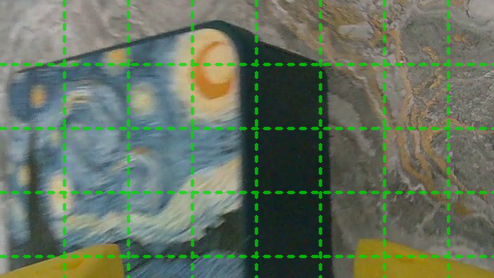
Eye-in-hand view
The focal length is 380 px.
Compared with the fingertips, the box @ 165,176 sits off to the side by 2.7 cm left.
